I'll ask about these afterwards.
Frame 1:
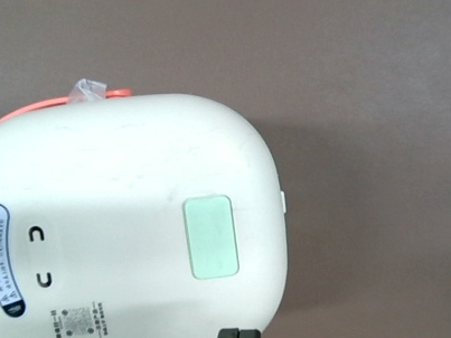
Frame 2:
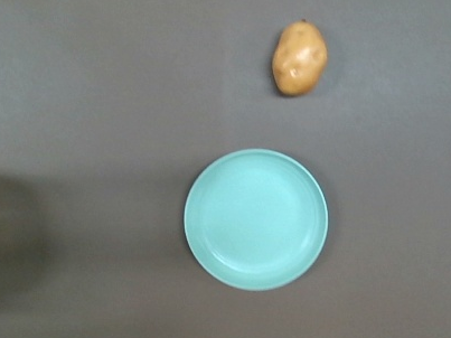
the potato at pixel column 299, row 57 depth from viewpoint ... 0.530 meters.
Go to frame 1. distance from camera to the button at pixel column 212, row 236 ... 0.233 meters.
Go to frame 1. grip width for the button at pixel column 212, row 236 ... 0.026 meters.
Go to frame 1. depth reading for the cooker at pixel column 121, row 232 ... 0.232 meters.
